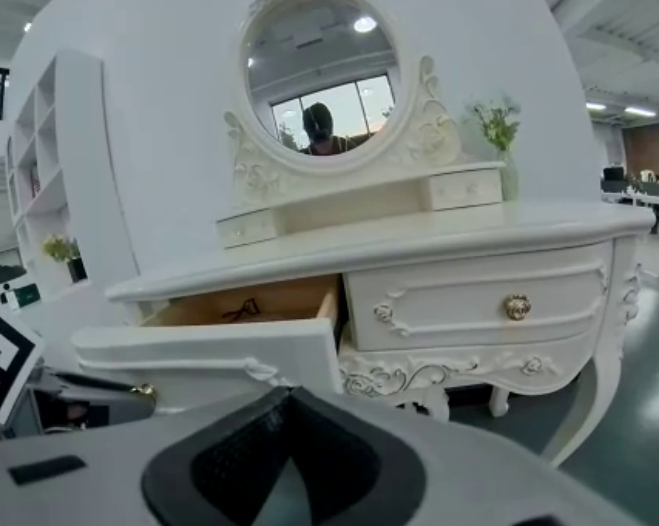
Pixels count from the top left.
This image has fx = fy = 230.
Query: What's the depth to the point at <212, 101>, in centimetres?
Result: 64.0 cm
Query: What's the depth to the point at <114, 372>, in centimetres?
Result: 18.7 cm
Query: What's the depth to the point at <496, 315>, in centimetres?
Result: 26.5 cm
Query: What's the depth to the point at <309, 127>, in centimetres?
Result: 63.8 cm
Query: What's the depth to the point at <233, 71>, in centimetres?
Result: 58.0 cm
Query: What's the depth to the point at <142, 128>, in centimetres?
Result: 70.2 cm
